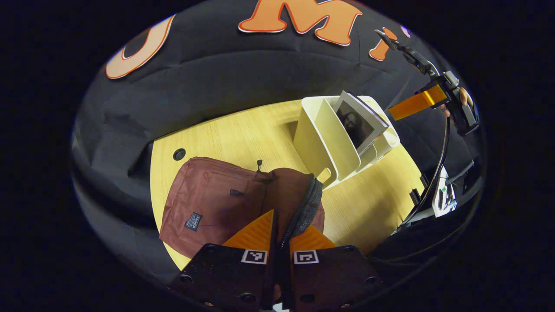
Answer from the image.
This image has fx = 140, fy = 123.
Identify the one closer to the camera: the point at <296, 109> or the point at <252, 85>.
point at <252, 85>
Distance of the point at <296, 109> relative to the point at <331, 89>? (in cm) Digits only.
21.9
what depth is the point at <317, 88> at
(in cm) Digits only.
51.9
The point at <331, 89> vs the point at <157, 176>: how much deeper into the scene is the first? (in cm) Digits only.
17.9
